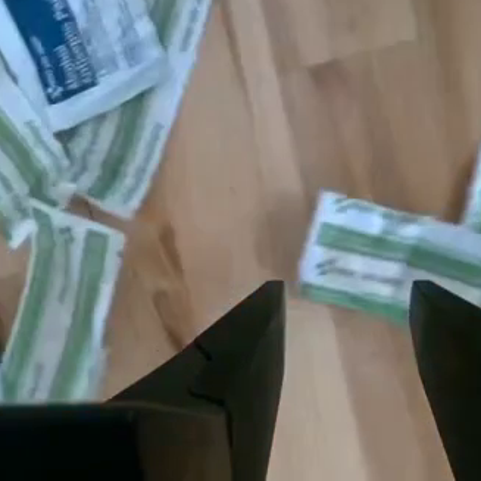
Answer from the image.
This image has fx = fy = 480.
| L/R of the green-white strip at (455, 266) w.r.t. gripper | right |
